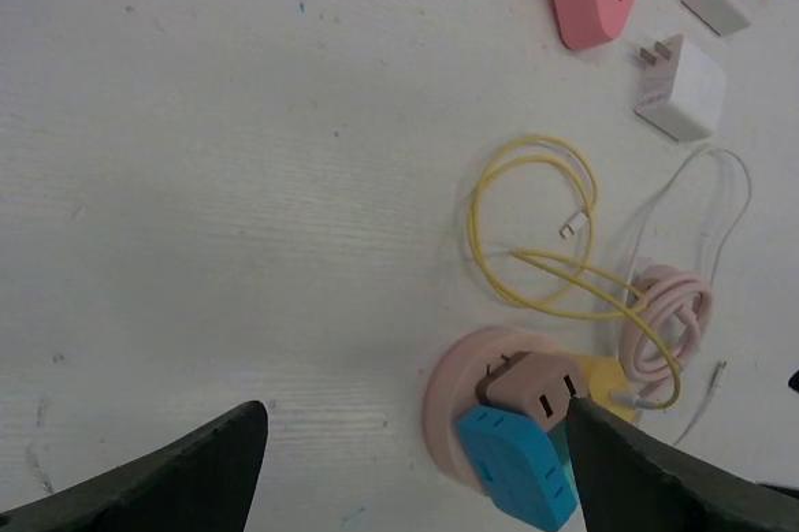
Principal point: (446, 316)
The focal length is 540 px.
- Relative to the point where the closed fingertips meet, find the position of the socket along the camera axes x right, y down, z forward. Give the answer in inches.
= (0.6, 0.7, 5.7)
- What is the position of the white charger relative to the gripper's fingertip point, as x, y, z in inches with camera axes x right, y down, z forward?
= (6.9, -7.3, 8.7)
